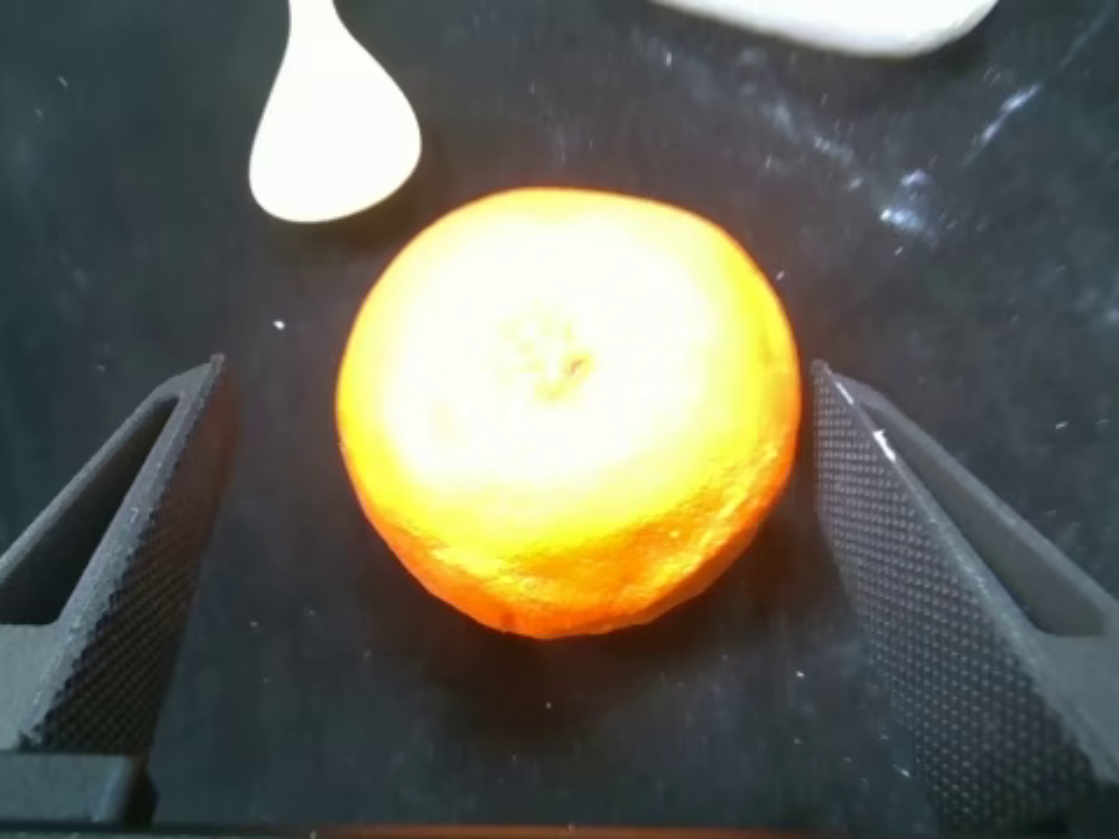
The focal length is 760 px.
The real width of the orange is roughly 0.07 m.
